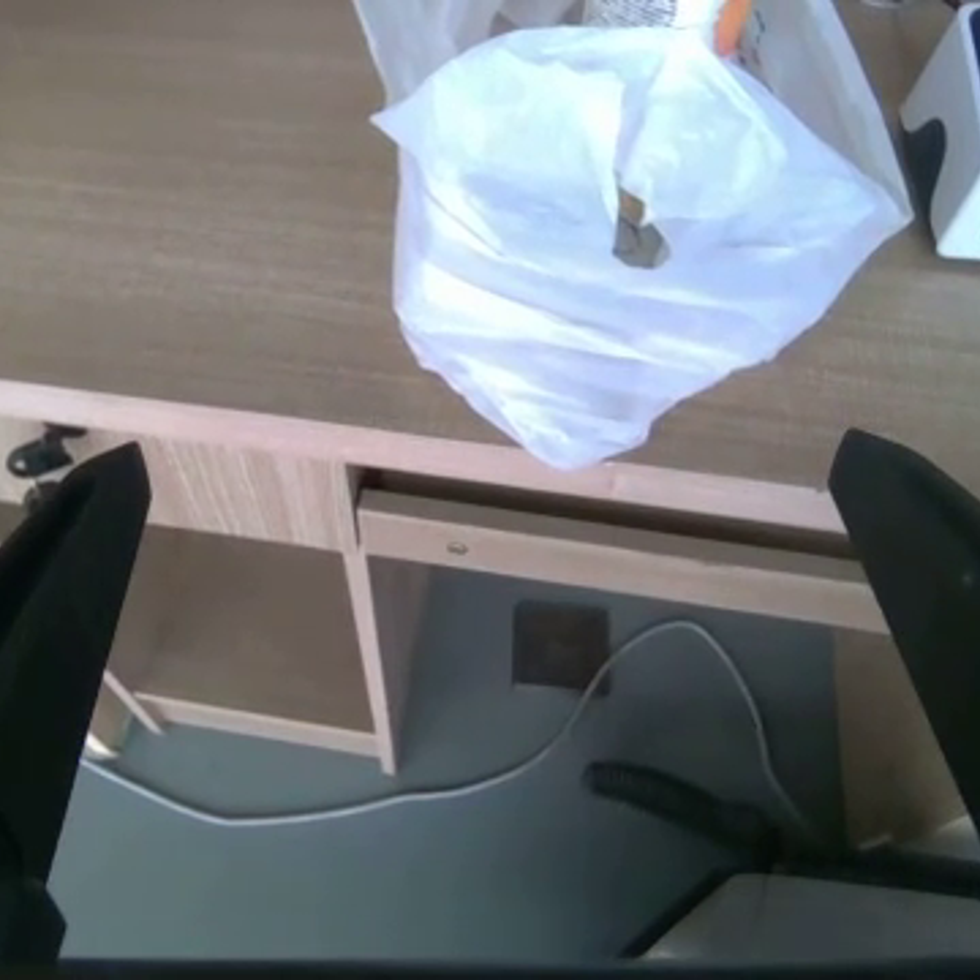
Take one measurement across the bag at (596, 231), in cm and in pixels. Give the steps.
Physical size ≈ 17.4 cm
Edge pixels: (387, 88), (776, 353)
Apparent size = √((776 − 387)² + (353 − 88)²) = 471 px
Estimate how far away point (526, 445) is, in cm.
34.9
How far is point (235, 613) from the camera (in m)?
0.939
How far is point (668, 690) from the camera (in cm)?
100.4
